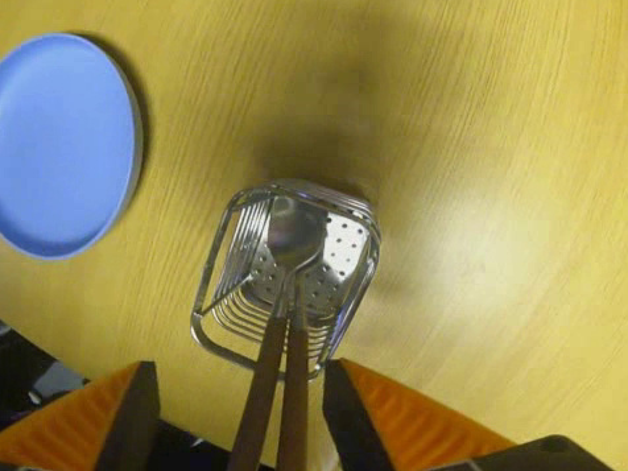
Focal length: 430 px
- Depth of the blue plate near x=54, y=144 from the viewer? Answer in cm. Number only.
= 31.0
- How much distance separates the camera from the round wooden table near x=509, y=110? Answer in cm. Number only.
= 25.2
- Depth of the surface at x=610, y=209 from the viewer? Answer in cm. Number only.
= 25.0
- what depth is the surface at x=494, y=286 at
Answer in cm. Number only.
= 27.6
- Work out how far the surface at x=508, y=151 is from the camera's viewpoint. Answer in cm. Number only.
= 25.8
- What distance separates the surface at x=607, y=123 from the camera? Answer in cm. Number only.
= 23.9
